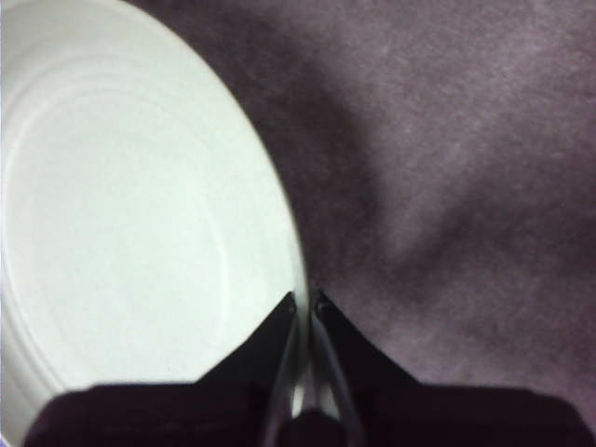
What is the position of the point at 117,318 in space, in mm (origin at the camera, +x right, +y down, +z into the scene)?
(-77, 40, 173)

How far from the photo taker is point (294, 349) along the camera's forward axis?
108mm

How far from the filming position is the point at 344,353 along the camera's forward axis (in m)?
0.091

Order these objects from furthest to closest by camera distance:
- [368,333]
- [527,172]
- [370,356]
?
[368,333]
[527,172]
[370,356]

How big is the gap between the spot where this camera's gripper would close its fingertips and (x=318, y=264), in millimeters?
19

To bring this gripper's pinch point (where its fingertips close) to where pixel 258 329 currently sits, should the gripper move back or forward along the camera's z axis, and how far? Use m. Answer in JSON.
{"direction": "back", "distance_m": 0.031}

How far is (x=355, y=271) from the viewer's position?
0.472 ft

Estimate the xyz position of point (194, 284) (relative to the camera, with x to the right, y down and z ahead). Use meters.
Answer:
(-0.042, 0.024, 0.158)

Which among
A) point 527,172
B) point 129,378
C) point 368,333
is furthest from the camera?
point 129,378

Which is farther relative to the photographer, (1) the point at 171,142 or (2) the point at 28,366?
(2) the point at 28,366

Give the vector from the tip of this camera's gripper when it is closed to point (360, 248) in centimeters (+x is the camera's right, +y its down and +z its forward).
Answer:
(1.9, -1.7, 0.8)

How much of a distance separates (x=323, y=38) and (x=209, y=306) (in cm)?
10.3

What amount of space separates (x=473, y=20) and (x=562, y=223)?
0.064 m

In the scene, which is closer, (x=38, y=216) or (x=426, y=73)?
(x=426, y=73)

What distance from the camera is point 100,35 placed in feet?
0.481

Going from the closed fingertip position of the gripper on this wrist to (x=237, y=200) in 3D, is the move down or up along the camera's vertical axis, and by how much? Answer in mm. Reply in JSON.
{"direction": "up", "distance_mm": 33}

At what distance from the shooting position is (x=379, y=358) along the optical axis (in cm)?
9.0

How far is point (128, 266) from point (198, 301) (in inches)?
1.30

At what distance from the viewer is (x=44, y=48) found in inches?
6.13

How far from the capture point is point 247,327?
5.95 inches

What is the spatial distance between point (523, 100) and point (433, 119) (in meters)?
0.025

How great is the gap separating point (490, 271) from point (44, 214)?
0.174 m

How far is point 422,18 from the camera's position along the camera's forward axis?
128 mm

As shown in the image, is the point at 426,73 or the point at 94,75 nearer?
the point at 426,73

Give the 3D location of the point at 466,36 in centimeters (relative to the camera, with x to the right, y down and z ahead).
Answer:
(4.7, -5.5, 12.4)

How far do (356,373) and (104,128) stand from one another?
13.3cm

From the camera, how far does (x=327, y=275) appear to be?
0.148 meters
